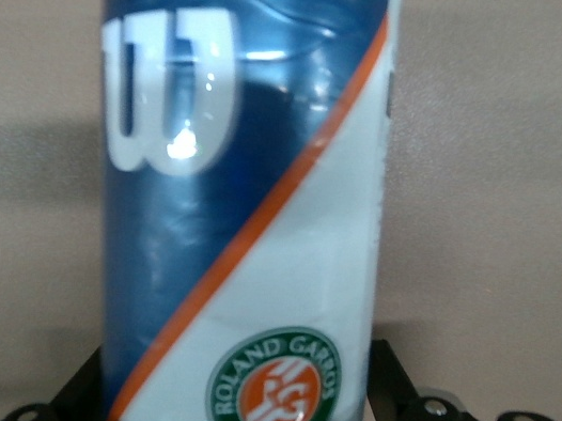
the surface at (267, 133) depth (from camera): 8 centimetres.
the surface at (344, 321)/the surface at (445, 153) closer to camera: The surface at (344, 321).
further back: the surface at (182, 123) or the surface at (409, 204): The surface at (409, 204).
distance camera to the surface at (456, 221): 15 centimetres.
depth to the surface at (219, 365): 9 centimetres.
